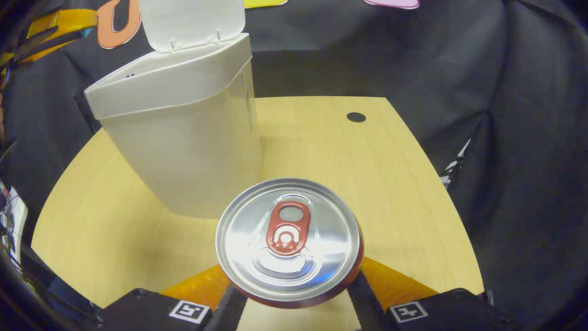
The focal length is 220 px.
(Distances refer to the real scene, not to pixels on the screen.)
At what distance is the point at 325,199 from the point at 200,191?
25.0cm

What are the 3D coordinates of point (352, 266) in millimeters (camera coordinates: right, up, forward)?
(26, -52, 86)

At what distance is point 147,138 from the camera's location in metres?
0.216

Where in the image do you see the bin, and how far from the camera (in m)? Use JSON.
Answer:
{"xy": [183, 136], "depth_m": 0.219}

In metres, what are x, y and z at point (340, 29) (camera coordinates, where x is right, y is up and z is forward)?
(0.127, 0.432, 0.487)

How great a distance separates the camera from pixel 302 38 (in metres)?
0.521

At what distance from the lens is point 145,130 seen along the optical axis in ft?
0.675

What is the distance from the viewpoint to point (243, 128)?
300 mm

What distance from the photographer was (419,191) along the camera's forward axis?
0.376 metres

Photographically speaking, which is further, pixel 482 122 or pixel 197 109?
pixel 482 122

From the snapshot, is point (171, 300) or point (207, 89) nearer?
point (171, 300)

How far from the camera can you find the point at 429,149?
29.07 inches

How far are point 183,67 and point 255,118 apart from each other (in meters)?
0.243

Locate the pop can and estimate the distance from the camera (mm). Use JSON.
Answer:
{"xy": [289, 241], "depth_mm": 91}

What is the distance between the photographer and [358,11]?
1.421ft

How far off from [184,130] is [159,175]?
11.3 cm

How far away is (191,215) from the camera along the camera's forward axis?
1.167 feet

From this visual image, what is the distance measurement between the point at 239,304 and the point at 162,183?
26.2 cm

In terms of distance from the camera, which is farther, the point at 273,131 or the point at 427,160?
the point at 273,131
